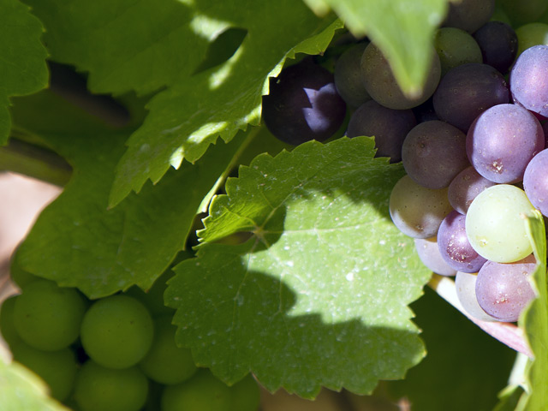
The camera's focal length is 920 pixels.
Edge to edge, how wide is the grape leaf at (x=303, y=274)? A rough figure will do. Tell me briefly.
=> 2 inches, roughly.
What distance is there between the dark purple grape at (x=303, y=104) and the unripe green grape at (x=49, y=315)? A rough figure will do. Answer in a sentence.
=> It comes to 3 inches.
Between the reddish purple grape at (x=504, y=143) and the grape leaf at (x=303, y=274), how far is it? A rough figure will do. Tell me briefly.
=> ~2 inches
